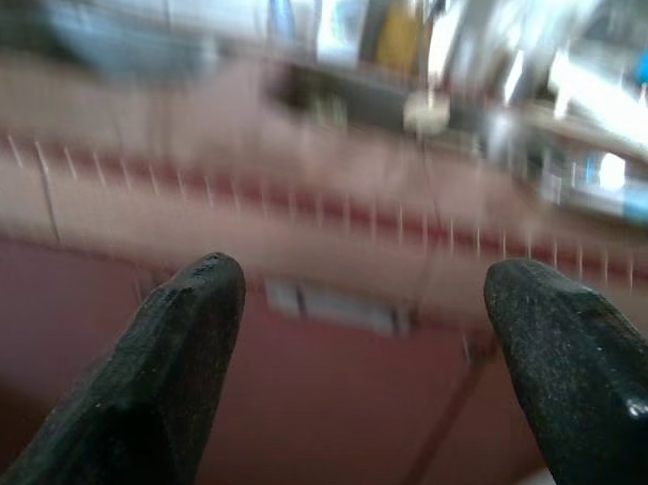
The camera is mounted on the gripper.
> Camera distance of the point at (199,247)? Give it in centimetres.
The camera sees the point at (199,247) at a depth of 33.5 centimetres.
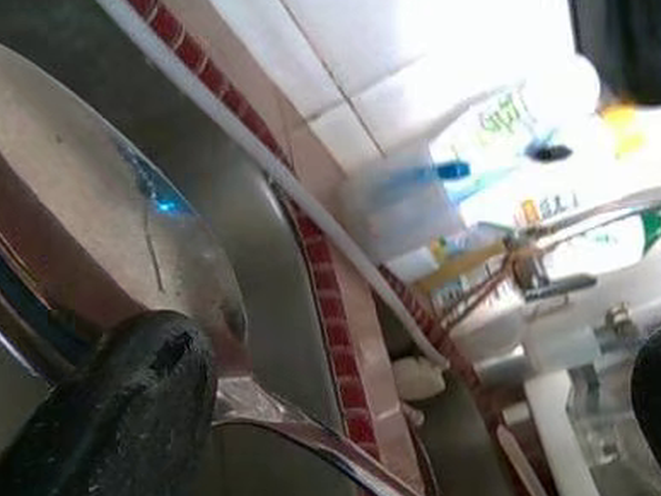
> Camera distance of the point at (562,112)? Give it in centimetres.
The camera sees the point at (562,112) at a depth of 40.7 centimetres.
